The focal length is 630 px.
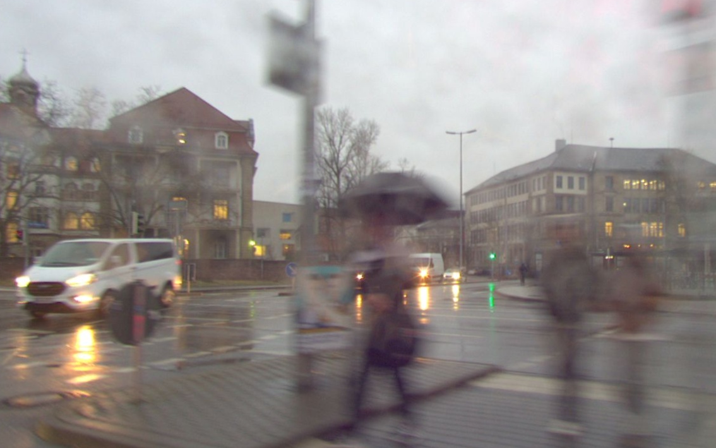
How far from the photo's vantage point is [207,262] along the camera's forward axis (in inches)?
2649

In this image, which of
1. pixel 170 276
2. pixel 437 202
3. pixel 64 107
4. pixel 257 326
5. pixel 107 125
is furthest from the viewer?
pixel 107 125

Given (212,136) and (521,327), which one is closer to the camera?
(521,327)

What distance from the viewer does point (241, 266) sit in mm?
68086

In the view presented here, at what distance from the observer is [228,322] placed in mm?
15179

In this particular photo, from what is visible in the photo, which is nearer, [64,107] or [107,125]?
[64,107]

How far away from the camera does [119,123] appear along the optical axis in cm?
6600

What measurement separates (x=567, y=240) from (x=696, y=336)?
1.30m

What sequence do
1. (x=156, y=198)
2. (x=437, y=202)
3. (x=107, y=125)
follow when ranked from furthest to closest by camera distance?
(x=156, y=198) → (x=107, y=125) → (x=437, y=202)

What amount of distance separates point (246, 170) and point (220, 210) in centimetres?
1331

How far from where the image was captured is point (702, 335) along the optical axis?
4519 mm

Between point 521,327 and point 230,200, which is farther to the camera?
point 230,200

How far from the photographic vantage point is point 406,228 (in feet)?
16.4

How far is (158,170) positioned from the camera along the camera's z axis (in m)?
67.3

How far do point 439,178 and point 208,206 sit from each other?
77894 mm

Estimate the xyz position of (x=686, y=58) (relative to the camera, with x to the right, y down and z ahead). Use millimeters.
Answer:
(1678, -828, 3051)

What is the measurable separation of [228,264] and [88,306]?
51681mm

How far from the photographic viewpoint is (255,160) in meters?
81.4

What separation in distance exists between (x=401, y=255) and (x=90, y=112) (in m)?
68.2

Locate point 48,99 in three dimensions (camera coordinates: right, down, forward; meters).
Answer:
(-29.42, -11.58, 66.12)

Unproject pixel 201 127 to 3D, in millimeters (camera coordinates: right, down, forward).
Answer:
(-18938, -11433, 81811)

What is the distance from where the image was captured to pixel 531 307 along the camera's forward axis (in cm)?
545

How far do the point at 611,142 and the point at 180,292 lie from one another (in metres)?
17.1
